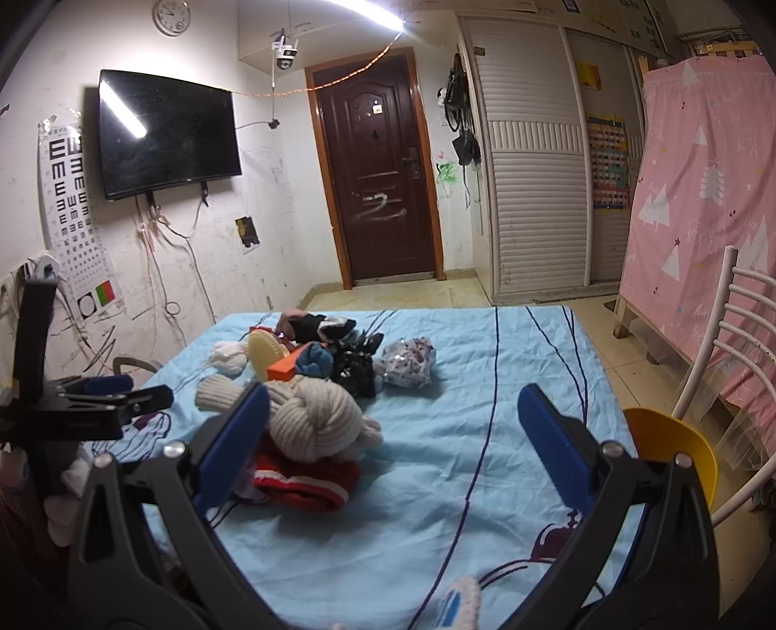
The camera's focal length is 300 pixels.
Is the left half of the image free of the crumpled white tissue?

No

Which side of the crumpled white tissue, right or left in the camera view, faces away from the black wrapper?

Left

